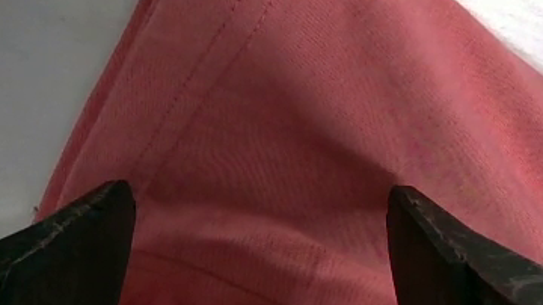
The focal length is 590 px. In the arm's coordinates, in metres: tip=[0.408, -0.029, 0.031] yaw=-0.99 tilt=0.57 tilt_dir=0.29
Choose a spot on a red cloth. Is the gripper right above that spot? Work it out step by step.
Red cloth: pixel (291, 76)
Spot straight below the gripper: (253, 186)
Offset right in the picture ≈ 0.010 m
Offset up in the picture ≈ 0.029 m
Picture right, in the arm's axes = (cos(yaw), sin(yaw)) = (cos(-0.99), sin(-0.99)) = (0.549, -0.836)
Picture up, in the arm's axes = (-sin(yaw), cos(yaw)) = (0.836, 0.549)
Move = offset right × picture right + offset up × picture up = 0.010 × (0.549, -0.836) + 0.029 × (0.836, 0.549) = (0.030, 0.008) m
New position = tip + move = (0.408, -0.029) + (0.030, 0.008) = (0.438, -0.021) m
Length of the move = √(0.030² + 0.008²) = 0.031 m
Lined up (within 0.02 m)? 0.031 ≥ 0.02, so no
